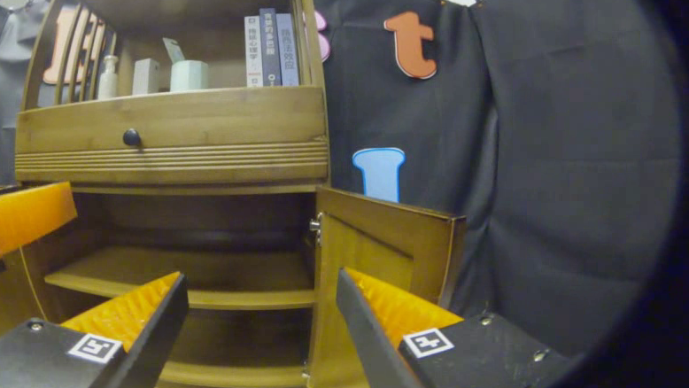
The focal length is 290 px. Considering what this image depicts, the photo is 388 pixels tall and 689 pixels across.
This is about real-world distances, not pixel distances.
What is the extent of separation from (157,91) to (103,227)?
425 millimetres

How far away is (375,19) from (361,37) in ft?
0.44

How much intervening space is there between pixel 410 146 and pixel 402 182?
131 millimetres

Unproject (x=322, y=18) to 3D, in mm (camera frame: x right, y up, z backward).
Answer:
(-31, 683, -812)

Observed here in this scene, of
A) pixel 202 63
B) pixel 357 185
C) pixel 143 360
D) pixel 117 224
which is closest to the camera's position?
pixel 143 360

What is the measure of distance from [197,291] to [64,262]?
29.4 centimetres

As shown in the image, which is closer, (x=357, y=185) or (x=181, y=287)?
(x=181, y=287)

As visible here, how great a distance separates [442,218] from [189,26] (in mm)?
864

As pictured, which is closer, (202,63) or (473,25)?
(202,63)

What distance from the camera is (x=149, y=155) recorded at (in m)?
0.30

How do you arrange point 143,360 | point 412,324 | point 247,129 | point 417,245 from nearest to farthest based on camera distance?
point 143,360 < point 412,324 < point 417,245 < point 247,129

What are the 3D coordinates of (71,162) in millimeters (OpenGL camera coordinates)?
(-365, 36, -250)

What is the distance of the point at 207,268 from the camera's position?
0.52m

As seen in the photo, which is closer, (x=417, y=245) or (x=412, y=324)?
(x=412, y=324)

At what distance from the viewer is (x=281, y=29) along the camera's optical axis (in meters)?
0.55

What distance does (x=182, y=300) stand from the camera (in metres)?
0.12

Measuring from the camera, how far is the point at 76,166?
0.25 m

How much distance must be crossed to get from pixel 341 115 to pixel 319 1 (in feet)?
1.71

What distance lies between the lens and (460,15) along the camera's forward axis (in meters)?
0.96

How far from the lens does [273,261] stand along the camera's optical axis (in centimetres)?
61.1

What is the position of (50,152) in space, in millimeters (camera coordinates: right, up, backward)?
(-405, 51, -232)

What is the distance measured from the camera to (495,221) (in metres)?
0.97

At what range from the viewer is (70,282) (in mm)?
303
